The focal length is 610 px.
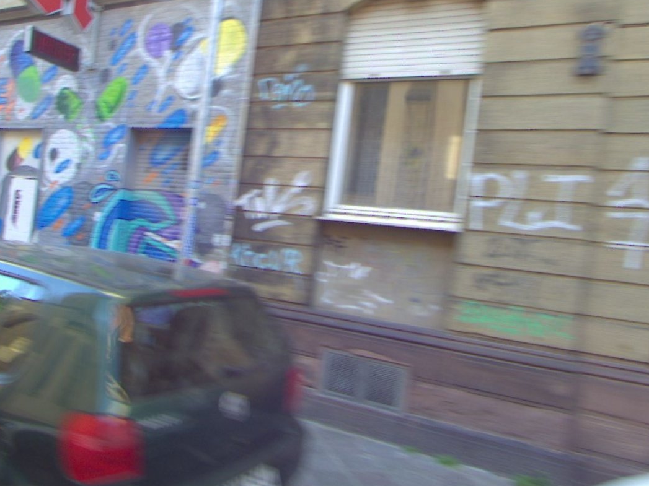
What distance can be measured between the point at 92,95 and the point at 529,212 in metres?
5.44

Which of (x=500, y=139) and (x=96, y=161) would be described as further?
(x=96, y=161)

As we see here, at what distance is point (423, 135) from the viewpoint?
6.14 metres

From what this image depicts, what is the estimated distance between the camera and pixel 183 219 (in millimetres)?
6781

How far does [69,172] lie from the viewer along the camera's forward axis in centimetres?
765

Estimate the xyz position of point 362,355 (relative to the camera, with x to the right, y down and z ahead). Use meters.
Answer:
(0.33, 0.95, 5.36)

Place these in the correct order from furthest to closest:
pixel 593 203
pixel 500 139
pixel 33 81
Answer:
pixel 33 81 > pixel 500 139 > pixel 593 203

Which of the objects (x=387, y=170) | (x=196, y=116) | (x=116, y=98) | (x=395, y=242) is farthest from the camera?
(x=116, y=98)

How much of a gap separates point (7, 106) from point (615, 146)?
7573mm

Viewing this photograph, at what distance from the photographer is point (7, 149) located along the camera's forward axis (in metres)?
8.48

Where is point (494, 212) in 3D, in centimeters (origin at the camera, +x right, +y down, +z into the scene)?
(137, -24, 504)

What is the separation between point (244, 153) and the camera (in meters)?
6.25

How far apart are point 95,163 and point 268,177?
105 inches

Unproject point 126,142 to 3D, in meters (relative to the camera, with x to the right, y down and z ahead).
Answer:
(-2.34, -1.14, 7.19)

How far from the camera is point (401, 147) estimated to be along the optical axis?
617cm

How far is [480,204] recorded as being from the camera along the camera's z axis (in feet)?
16.8

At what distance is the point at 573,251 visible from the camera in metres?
4.76

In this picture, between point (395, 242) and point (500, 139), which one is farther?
point (395, 242)

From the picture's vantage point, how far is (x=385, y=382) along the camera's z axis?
205 inches

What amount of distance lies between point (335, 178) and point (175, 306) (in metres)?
3.54

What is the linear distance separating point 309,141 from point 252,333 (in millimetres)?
3224

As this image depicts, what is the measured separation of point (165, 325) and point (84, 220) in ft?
16.4

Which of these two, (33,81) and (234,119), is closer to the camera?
(234,119)
